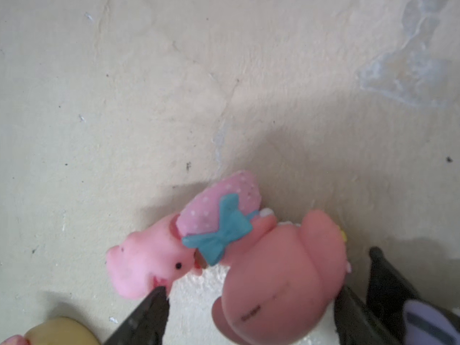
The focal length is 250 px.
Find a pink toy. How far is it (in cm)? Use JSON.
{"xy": [287, 261], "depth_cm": 7.9}
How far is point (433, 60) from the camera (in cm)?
9.0
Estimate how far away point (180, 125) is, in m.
0.125
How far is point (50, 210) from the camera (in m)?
0.158
